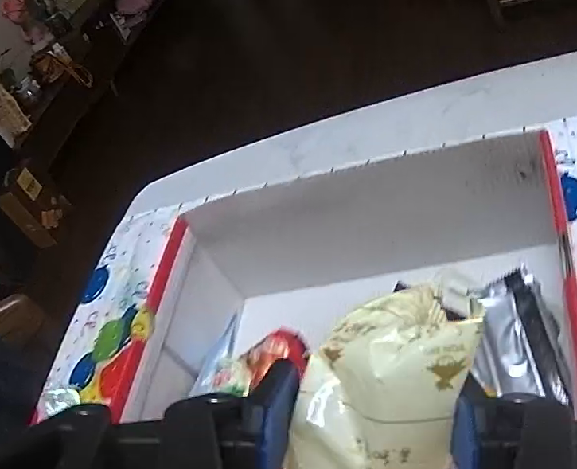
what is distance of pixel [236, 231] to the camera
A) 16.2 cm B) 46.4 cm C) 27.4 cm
B
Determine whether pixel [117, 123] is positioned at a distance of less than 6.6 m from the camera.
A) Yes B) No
A
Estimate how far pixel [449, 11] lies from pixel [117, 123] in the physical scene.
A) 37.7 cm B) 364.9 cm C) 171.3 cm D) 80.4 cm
C
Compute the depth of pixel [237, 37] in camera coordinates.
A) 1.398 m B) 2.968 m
B
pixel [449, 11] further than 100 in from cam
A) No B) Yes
A
